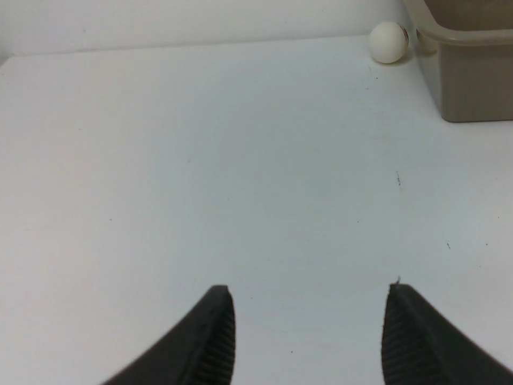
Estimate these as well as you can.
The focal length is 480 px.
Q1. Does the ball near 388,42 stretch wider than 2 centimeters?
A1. yes

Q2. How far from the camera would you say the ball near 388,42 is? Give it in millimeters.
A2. around 495 millimeters

